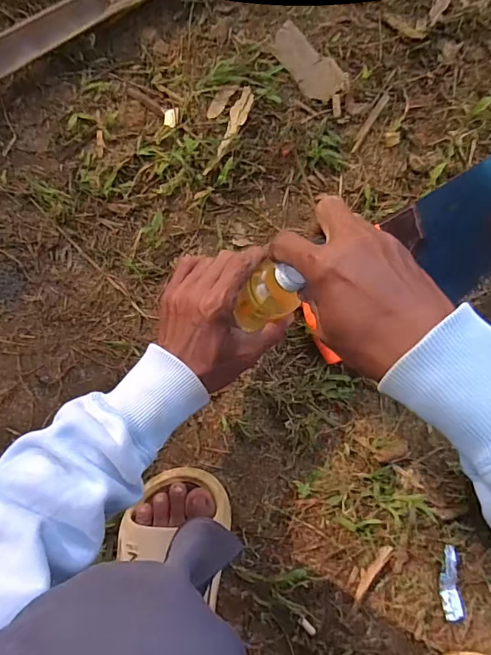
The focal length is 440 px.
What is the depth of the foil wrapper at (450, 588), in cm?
50.1
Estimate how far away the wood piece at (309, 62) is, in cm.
50.0
